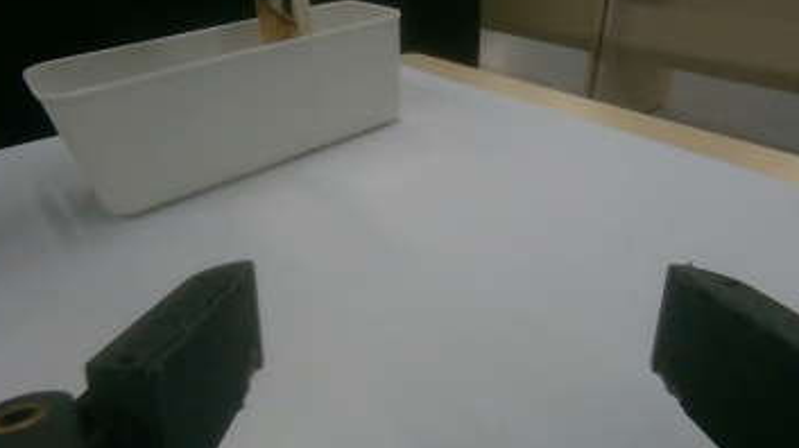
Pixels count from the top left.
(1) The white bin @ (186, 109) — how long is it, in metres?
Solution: 0.256 m.
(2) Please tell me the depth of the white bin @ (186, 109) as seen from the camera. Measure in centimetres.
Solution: The white bin @ (186, 109) sits about 34.2 cm away.
